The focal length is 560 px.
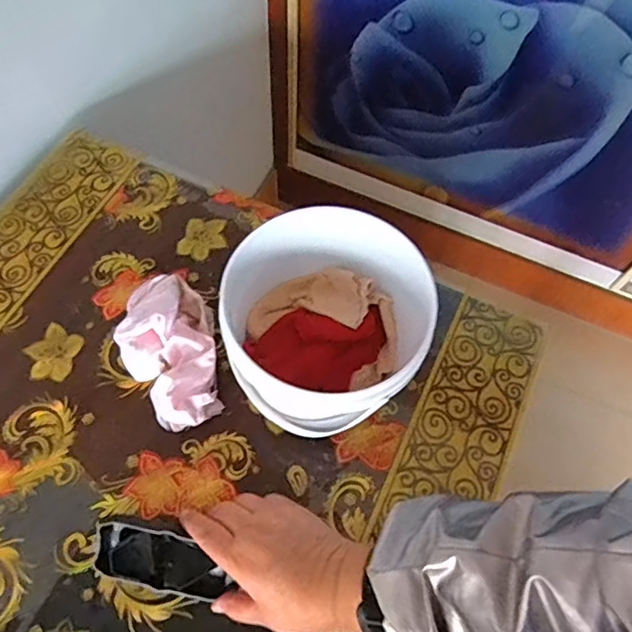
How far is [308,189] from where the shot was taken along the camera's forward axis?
148.2 cm

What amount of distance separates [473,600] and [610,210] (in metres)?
1.079

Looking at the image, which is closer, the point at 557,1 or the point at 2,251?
the point at 2,251

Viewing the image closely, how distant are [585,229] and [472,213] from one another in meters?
0.246

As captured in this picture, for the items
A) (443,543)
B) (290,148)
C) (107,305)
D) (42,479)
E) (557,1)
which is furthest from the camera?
(290,148)

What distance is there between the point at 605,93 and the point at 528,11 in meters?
0.202

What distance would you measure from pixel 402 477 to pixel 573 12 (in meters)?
0.779

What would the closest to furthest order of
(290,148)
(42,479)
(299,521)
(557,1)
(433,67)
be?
(299,521), (42,479), (557,1), (433,67), (290,148)

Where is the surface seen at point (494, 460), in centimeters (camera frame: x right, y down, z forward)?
(16.8, 13.6, 52.3)

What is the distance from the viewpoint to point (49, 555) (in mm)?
470

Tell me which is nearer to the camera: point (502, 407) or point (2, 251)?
point (502, 407)

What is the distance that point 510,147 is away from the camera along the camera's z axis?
114.6 cm

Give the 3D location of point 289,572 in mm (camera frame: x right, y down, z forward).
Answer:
(-19, 184, 400)

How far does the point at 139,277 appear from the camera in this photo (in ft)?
1.956

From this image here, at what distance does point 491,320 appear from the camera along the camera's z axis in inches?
23.17

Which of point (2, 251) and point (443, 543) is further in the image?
point (2, 251)

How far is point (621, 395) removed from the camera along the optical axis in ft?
4.529

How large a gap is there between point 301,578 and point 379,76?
1.001 m

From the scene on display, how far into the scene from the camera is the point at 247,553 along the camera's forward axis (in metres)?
0.409

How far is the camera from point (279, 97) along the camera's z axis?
1259 mm

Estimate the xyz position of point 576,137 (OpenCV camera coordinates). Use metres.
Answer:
(0.497, -0.341, 1.064)

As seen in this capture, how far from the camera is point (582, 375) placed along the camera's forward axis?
1409 millimetres

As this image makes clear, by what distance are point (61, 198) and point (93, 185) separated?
38 mm
